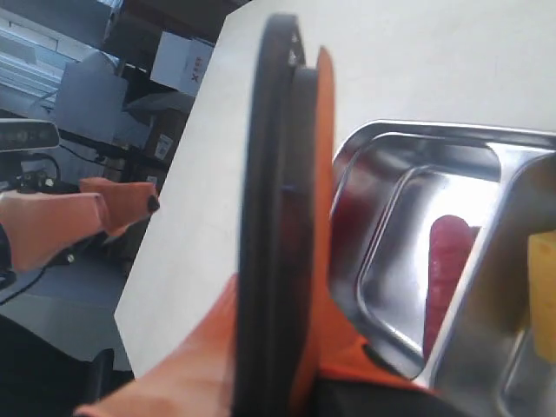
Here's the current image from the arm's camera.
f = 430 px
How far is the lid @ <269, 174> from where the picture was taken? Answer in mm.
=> 66
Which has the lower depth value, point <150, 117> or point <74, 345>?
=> point <74, 345>
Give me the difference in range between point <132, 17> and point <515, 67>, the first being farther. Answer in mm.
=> 1542
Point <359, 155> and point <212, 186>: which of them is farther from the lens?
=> point <212, 186>
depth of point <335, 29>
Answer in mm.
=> 531
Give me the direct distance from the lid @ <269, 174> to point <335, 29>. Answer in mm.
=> 511
